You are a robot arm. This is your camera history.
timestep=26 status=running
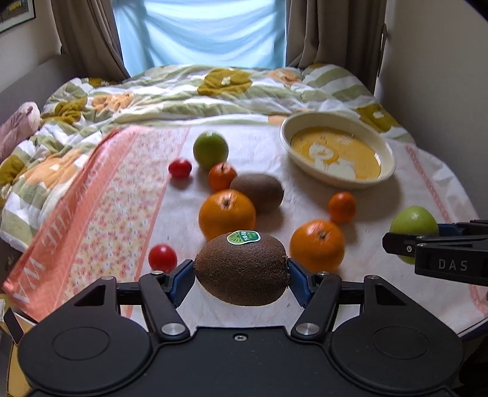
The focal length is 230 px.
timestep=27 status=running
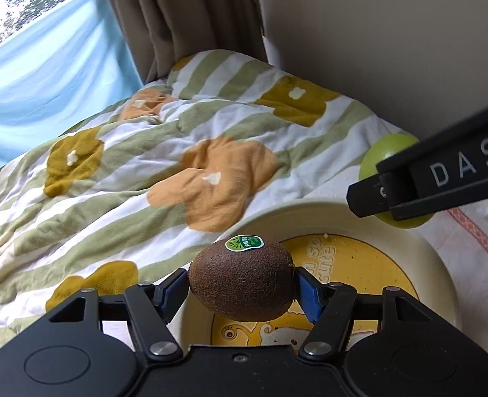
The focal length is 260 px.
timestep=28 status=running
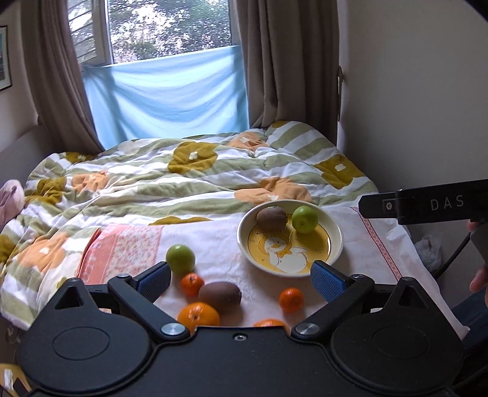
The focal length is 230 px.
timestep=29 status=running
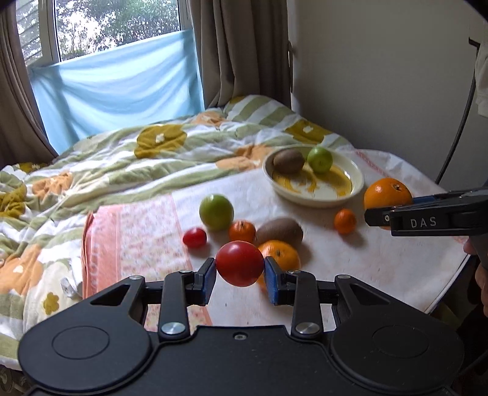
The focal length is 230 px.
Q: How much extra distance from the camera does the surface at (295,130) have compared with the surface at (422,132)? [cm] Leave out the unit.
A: 35.7
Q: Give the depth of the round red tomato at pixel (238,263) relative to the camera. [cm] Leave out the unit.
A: 13.6
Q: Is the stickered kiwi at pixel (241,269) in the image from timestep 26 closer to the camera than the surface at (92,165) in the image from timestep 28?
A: yes
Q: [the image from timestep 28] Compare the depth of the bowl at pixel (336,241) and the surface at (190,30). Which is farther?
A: surface at (190,30)
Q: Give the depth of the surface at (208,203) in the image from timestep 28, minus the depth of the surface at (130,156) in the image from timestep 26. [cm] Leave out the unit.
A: 45.3
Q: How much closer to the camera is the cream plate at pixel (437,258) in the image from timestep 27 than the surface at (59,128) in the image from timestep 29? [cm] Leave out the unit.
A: 96.8
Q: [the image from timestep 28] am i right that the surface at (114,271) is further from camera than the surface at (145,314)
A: yes
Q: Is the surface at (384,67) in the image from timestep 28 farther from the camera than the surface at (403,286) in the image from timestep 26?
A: yes
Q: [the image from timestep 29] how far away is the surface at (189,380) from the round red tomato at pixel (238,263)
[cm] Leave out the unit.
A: 9.5
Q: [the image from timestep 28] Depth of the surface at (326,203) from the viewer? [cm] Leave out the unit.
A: 79.3
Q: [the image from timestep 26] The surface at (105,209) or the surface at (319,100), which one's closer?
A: surface at (105,209)
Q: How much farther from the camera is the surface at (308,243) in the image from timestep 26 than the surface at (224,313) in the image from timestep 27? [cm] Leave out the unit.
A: 8.2
